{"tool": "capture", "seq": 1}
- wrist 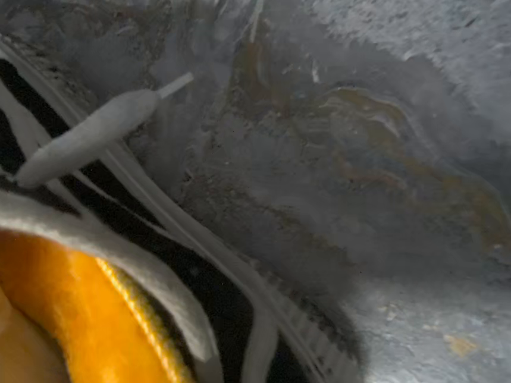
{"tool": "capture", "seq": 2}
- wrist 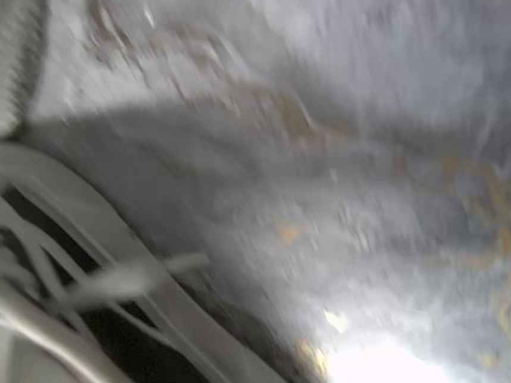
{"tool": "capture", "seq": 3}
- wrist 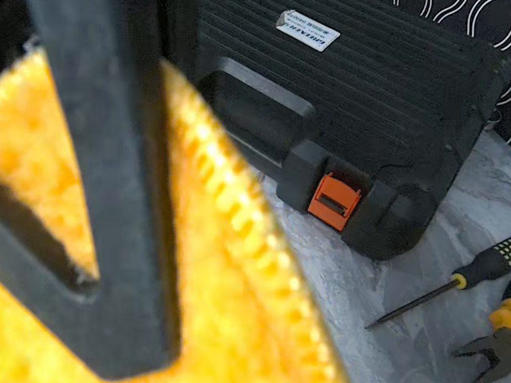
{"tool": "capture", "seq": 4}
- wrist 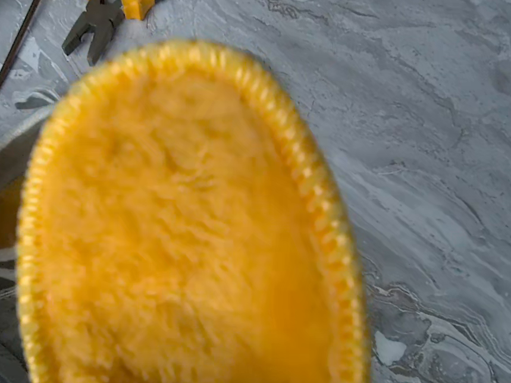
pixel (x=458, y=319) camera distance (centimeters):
29
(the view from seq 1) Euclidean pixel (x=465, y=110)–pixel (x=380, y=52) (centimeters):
3
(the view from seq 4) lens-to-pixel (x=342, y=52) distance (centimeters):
35
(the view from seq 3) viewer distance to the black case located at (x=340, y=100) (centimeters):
41
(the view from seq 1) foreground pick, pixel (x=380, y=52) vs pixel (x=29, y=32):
pixel (x=380, y=52)
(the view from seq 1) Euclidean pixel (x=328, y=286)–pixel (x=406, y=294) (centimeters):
3
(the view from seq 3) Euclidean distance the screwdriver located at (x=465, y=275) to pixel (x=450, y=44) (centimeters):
24
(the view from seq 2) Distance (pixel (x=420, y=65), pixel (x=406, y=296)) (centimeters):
8
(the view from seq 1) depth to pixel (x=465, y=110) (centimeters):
15
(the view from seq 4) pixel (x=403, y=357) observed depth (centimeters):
28
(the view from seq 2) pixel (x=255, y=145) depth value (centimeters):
17
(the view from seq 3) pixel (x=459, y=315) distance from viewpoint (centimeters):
38
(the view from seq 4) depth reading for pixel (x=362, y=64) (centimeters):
35
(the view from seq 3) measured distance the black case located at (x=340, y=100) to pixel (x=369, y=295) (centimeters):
17
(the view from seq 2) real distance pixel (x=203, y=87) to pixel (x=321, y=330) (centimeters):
11
